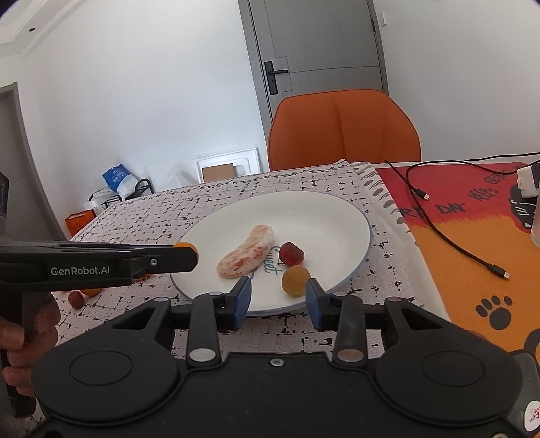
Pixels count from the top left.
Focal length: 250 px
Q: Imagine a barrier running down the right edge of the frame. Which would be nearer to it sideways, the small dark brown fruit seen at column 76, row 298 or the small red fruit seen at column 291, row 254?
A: The small red fruit.
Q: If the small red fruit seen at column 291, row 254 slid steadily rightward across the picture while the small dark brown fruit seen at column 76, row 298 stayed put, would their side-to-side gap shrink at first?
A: No.
